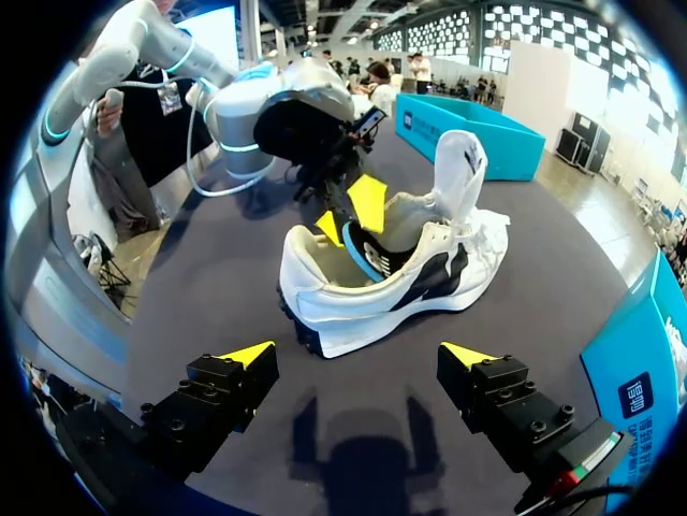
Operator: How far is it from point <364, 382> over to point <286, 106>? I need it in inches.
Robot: Estimated: 10.3 inches.
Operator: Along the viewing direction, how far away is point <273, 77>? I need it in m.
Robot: 0.221 metres or so.
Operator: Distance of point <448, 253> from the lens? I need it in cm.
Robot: Point <448, 253> sits about 19.1 centimetres away.
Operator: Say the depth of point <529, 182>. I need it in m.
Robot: Somewhere near 0.462 metres.
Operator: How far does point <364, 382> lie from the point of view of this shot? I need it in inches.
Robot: The depth is 7.7 inches.
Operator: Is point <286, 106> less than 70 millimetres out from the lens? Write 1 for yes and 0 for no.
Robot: 0
